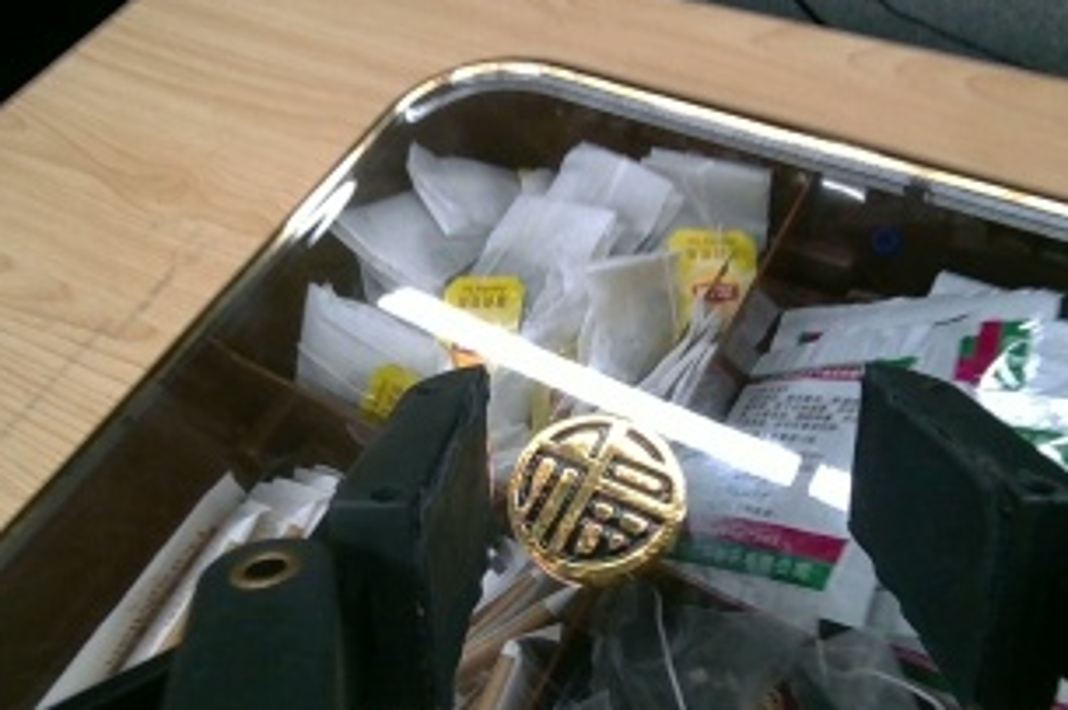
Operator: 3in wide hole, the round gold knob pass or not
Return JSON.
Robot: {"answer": true}
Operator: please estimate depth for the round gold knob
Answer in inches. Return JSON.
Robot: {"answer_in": 5.5}
